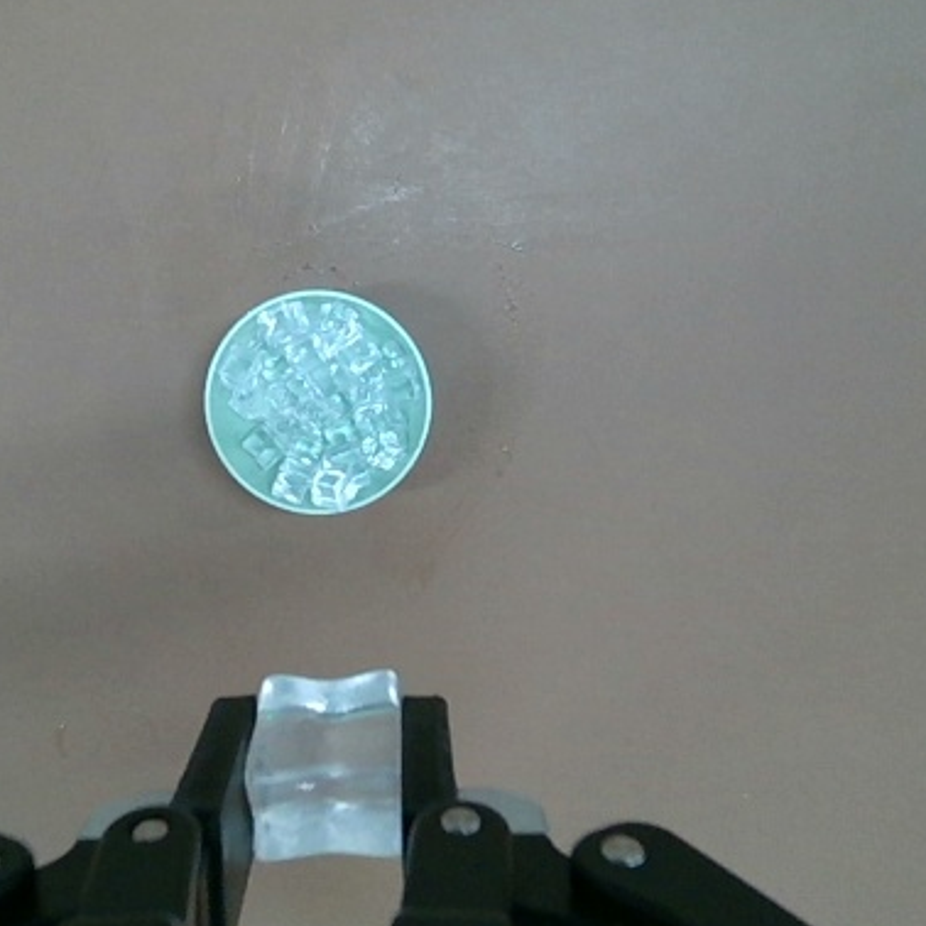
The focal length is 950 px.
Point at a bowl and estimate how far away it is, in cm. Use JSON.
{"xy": [219, 400], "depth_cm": 56.6}
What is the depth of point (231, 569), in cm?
63.1
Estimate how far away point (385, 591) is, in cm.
63.3
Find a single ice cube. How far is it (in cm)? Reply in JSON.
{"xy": [324, 755], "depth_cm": 14.2}
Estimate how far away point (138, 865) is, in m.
0.109
